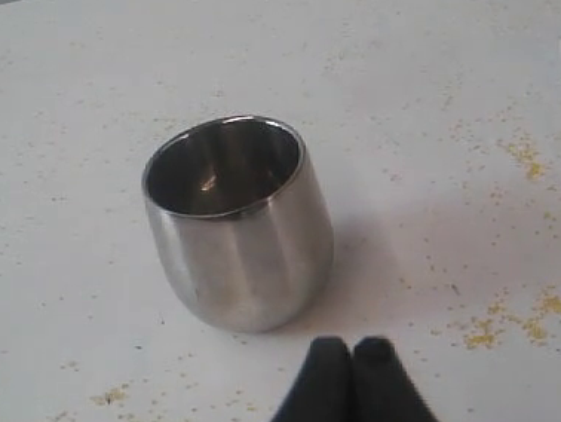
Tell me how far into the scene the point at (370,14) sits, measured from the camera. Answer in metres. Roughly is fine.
approximately 0.54 metres
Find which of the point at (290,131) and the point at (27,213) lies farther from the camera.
the point at (27,213)
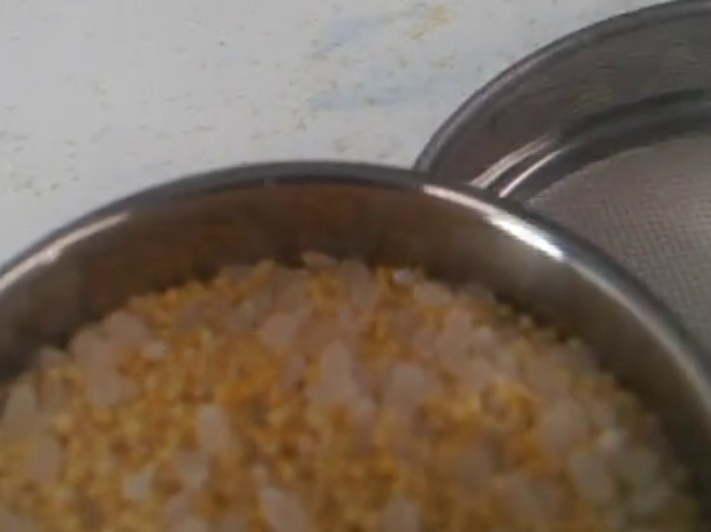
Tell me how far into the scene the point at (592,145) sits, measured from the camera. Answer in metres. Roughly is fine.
approximately 0.30 metres
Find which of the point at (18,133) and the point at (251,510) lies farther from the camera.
the point at (18,133)
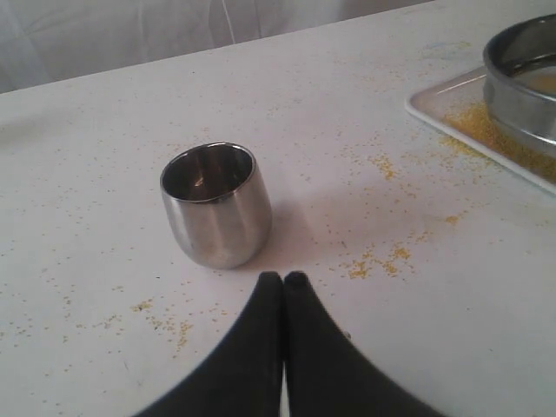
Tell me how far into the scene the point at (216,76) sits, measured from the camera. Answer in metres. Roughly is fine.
approximately 0.60 metres
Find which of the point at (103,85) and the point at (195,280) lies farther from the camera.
the point at (103,85)
